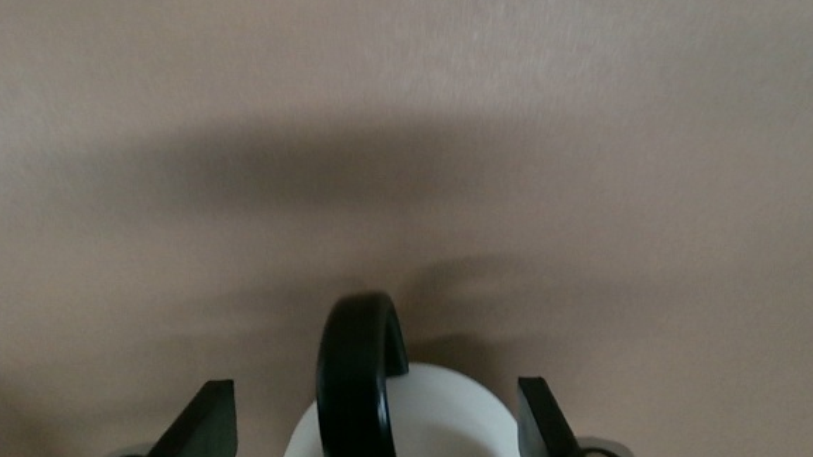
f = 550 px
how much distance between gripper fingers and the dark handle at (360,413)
42 mm

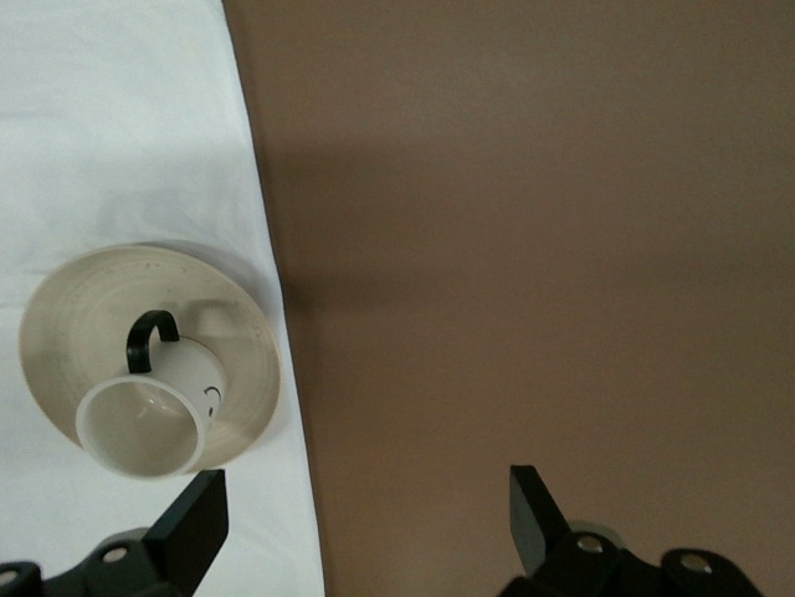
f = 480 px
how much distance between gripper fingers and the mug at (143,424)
366 mm

